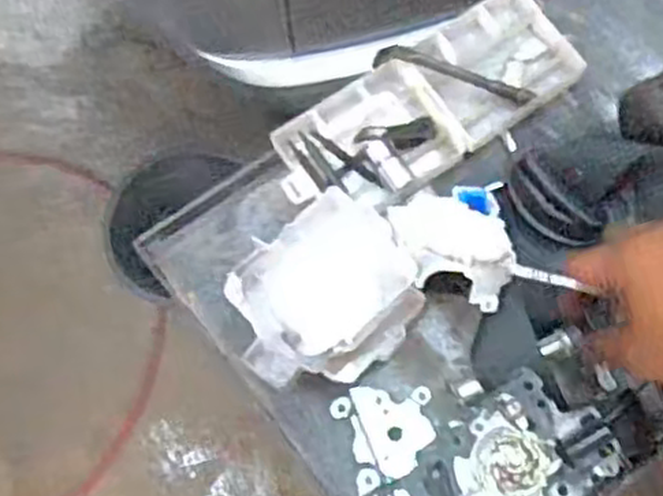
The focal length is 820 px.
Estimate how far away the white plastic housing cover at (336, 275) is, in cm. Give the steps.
Endpoints: (242, 359), (404, 246)
Physical size ≈ 12.4 cm
Size in the image = √((404 - 242)² + (359 - 246)²) = 198 px
Distance = focal length × physical size / size in the image = 820 × 12.4 / 198 = 51.4 cm
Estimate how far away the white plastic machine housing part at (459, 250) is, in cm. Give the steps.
Endpoints: (386, 210), (515, 261)
Physical size ≈ 9.0 cm
Size in the image = √((515 - 386)² + (261 - 210)²) = 139 px
Distance = focal length × physical size / size in the image = 820 × 9.0 / 139 = 53.1 cm
